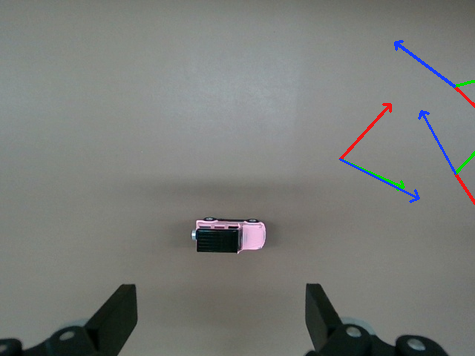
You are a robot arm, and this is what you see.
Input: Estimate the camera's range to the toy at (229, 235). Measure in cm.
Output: ~48.6 centimeters.
